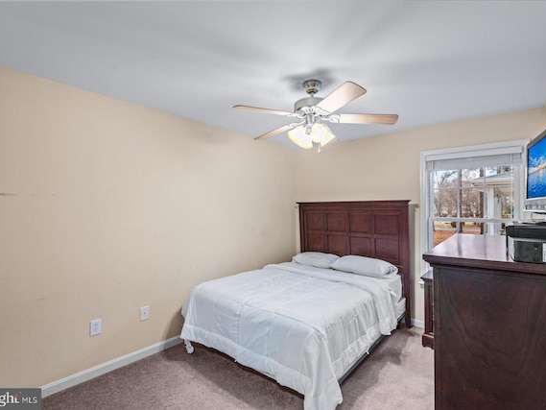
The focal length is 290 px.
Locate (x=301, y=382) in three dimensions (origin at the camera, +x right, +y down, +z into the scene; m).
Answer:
(0.19, 1.15, 1.86)

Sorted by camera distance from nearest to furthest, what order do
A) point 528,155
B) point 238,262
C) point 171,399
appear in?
point 528,155, point 171,399, point 238,262

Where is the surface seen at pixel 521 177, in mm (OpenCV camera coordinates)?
(2494, -279, 2818)

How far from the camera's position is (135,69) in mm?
2058

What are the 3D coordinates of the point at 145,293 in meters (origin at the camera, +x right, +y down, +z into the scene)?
(-1.21, 0.84, 2.79)

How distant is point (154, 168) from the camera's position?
2.87m

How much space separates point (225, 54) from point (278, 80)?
0.47 meters

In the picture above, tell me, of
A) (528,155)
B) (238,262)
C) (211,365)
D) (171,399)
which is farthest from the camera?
(238,262)

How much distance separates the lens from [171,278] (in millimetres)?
2979

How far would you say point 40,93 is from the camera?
220 cm

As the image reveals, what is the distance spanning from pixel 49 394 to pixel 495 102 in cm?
441

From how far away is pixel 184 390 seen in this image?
7.39 feet

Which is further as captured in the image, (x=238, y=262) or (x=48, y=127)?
(x=238, y=262)

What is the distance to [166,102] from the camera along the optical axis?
8.75 feet

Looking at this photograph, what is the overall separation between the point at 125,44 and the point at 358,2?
1.34 metres

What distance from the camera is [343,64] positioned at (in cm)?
193

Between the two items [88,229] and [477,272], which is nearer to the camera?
[477,272]

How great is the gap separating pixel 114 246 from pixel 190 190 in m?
0.92

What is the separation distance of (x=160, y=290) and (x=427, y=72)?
297cm

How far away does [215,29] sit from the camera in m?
1.59

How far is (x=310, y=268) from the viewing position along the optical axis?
3588 millimetres

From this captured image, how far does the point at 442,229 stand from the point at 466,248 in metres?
2.68

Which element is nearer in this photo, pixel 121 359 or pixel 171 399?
pixel 171 399
